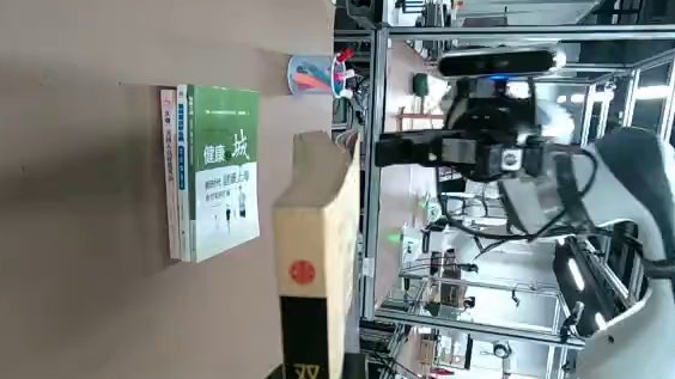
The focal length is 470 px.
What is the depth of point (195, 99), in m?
0.59
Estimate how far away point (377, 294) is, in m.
2.05
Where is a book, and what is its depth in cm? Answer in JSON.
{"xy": [166, 93], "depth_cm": 59.0}
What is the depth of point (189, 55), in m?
0.64
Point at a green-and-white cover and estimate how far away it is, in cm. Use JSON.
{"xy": [222, 112], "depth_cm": 64.7}
